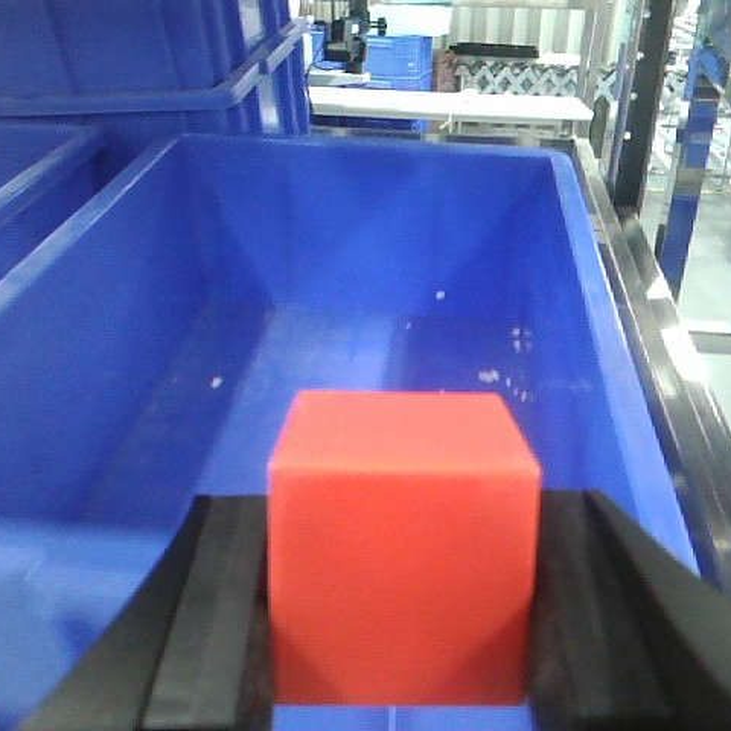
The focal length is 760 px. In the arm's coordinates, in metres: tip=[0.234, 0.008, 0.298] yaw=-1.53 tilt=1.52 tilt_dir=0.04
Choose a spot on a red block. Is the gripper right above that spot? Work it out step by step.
Red block: pixel (404, 541)
Where the gripper would land: (397, 528)
Offset right in the image: about 0.000 m
Offset up in the image: about -0.023 m
Image right, in the arm's axes = (cos(yaw), sin(yaw)) = (cos(-1.53), sin(-1.53)) = (0.041, -0.999)
Image up, in the arm's axes = (-sin(yaw), cos(yaw)) = (0.999, 0.041)
Move = offset right * image right + offset up * image up = 0.000 * (0.041, -0.999) + (-0.023) * (0.999, 0.041) = (-0.023, -0.001) m
Goal = tip + move = (0.234, 0.008) + (-0.023, -0.001) = (0.211, 0.007) m
Length of the move = sqrt((-0.023)^2 + (-0.001)^2) = 0.023 m
Lined up (within 0.02 m)? 0.023 >= 0.02, so no
